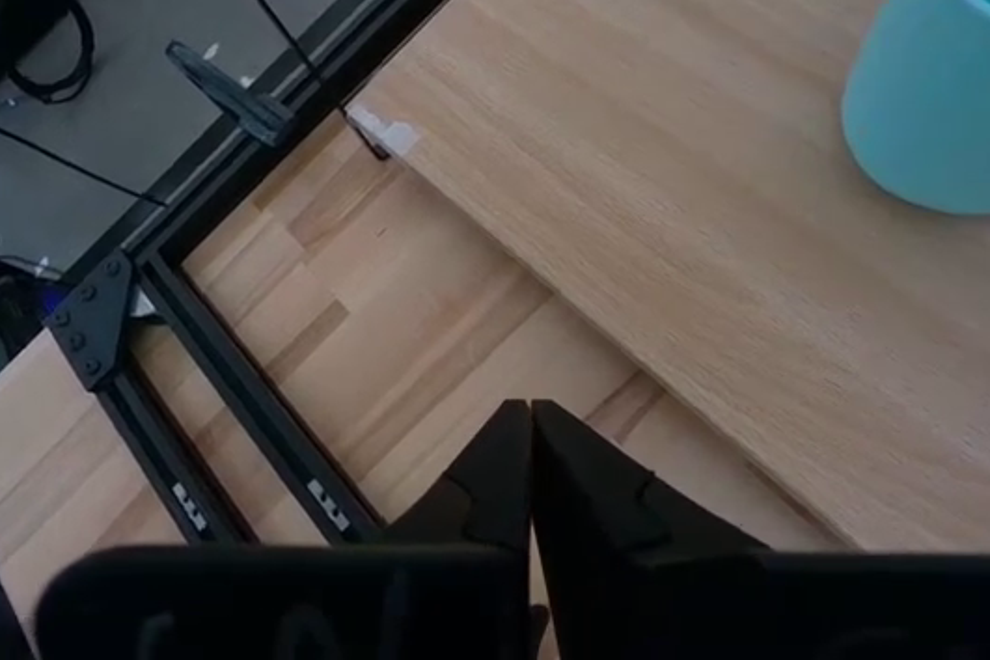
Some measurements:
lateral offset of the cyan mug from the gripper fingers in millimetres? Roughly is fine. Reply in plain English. With respect to the gripper tips, the lateral displacement of the cyan mug is 116 millimetres to the right.
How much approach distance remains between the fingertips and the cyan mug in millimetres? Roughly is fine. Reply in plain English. Projected onto the approach axis, the distance from the fingertips to the cyan mug comes to 84 millimetres.
